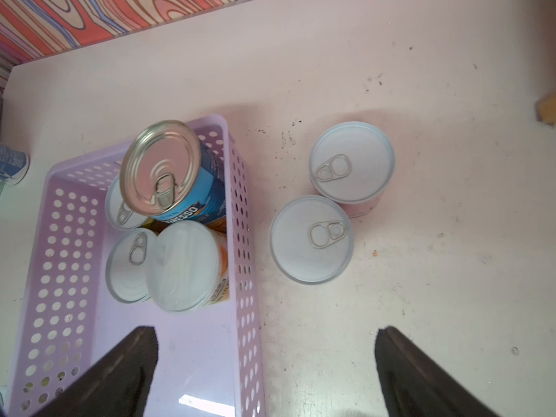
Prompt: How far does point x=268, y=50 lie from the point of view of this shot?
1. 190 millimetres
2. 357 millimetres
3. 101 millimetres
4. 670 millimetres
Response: 2

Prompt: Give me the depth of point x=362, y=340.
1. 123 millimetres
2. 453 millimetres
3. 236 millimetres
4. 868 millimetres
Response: 3

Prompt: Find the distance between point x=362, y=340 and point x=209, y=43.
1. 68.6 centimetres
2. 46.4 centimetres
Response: 2

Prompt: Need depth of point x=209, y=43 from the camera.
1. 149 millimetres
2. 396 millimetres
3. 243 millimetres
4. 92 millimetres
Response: 2

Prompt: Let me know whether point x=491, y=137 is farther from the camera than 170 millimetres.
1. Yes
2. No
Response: 1

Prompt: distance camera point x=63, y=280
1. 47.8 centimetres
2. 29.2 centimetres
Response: 2

